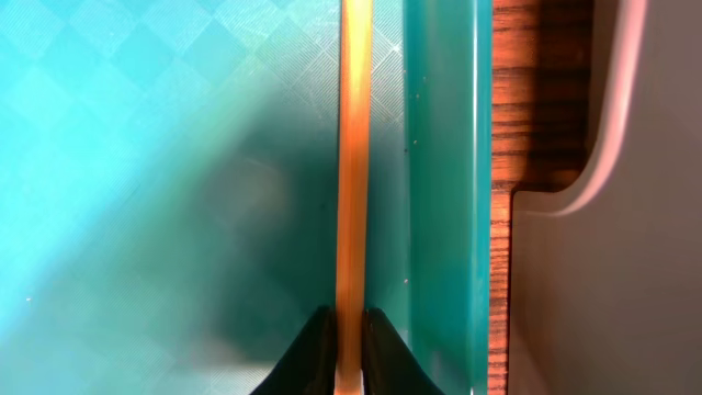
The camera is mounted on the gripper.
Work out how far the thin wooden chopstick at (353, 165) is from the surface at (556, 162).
55 millimetres

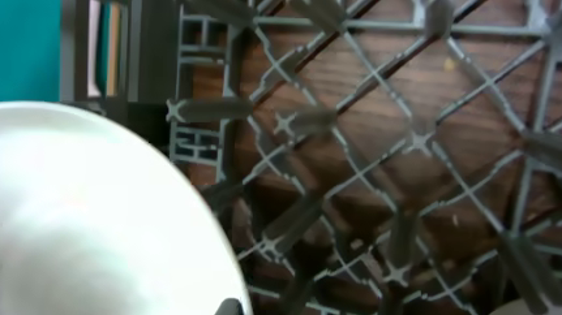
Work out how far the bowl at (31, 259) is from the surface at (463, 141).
213 millimetres

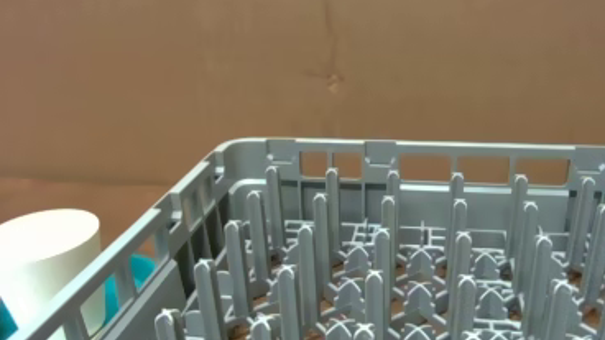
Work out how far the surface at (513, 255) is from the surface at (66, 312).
351 millimetres

